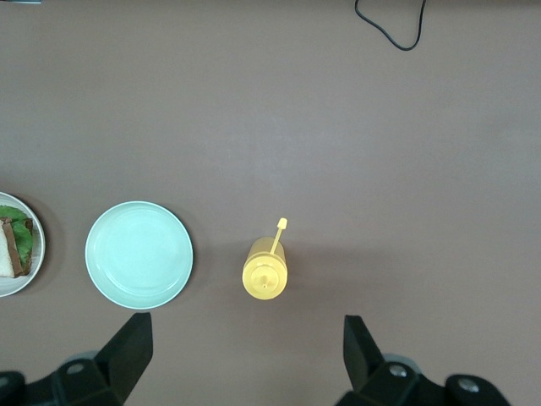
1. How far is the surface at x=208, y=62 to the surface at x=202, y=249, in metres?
Close to 0.347 metres.
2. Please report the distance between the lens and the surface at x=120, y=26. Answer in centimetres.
Close to 59.7 centimetres.
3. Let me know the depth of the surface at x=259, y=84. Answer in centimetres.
59.6 centimetres from the camera.
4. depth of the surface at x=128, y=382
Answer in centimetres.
The surface at x=128, y=382 sits about 12.6 centimetres away.
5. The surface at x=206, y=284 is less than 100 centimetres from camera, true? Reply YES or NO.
YES.
